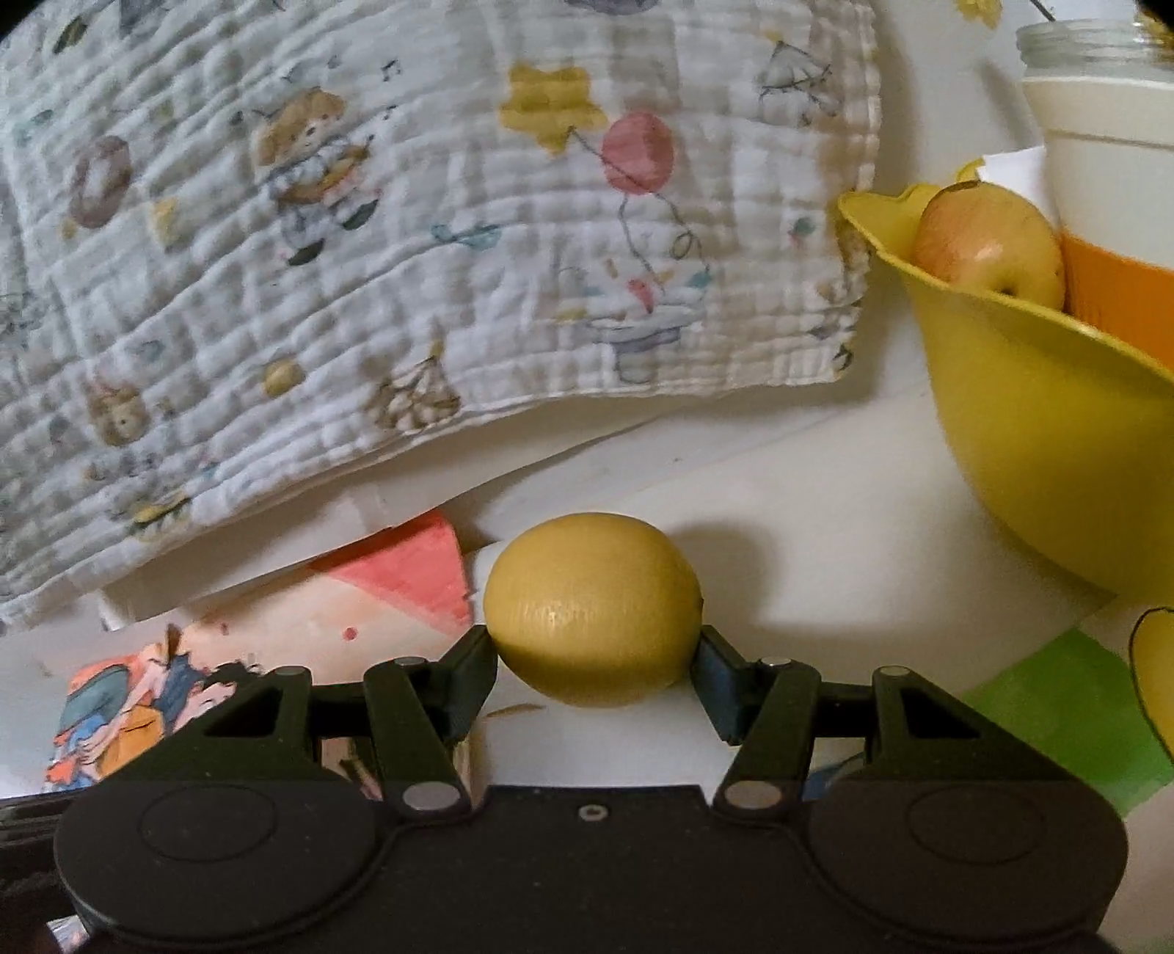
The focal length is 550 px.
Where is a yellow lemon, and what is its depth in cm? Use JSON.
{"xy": [593, 601], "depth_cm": 11.9}
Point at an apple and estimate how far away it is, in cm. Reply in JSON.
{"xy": [980, 236], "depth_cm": 11.4}
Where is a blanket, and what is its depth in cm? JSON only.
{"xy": [299, 240], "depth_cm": 14.1}
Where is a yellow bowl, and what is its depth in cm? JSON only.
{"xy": [1057, 419], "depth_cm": 9.1}
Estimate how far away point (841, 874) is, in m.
0.041
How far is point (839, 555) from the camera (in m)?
0.177
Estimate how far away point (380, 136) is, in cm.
12.7
